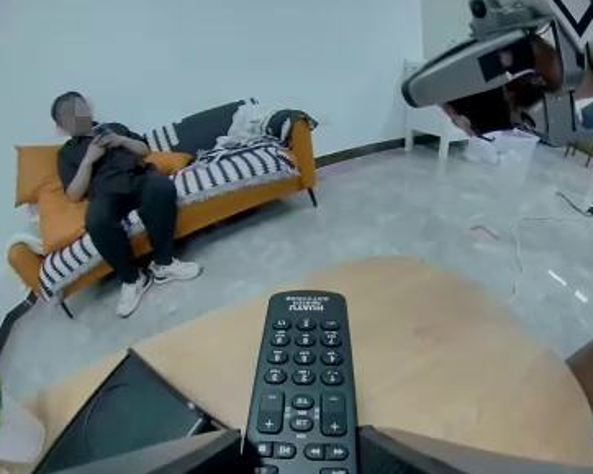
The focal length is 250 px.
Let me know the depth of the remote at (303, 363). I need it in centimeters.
9.5 centimeters.
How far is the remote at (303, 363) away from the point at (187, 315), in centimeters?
106.4 centimeters.
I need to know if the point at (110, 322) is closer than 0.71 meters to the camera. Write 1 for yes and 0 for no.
0
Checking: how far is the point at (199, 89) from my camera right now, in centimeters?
157.7 centimeters.
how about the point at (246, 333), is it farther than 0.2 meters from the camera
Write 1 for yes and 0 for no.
1
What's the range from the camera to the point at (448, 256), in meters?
1.062 meters.
